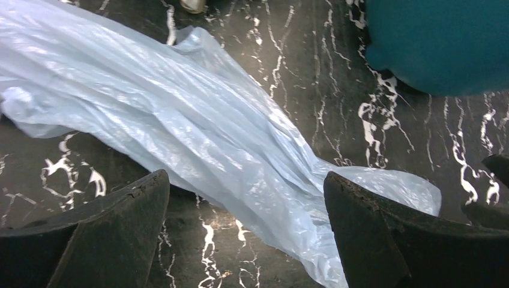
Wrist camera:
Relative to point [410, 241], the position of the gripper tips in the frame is higher.
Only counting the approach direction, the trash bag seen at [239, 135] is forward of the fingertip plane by 59 mm.
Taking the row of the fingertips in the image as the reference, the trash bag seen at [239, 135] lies above it.
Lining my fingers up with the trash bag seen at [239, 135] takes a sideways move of 6 mm to the left.
